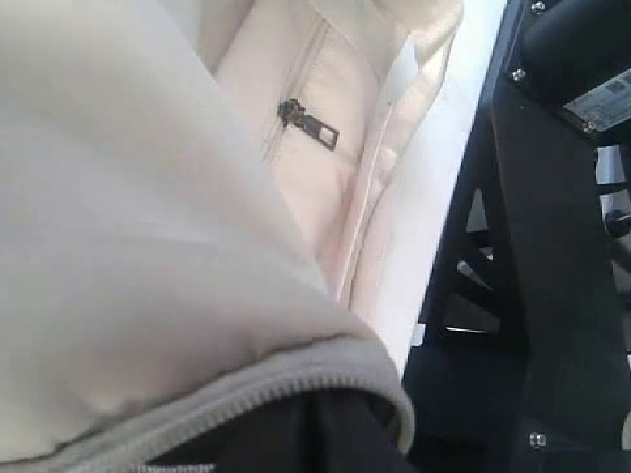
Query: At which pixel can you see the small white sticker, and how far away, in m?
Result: (608, 93), 0.46 meters
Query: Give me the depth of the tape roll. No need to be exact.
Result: No tape roll in view, so I can't say.
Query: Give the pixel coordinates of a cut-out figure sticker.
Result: This image doesn't seem to have a cut-out figure sticker in it.
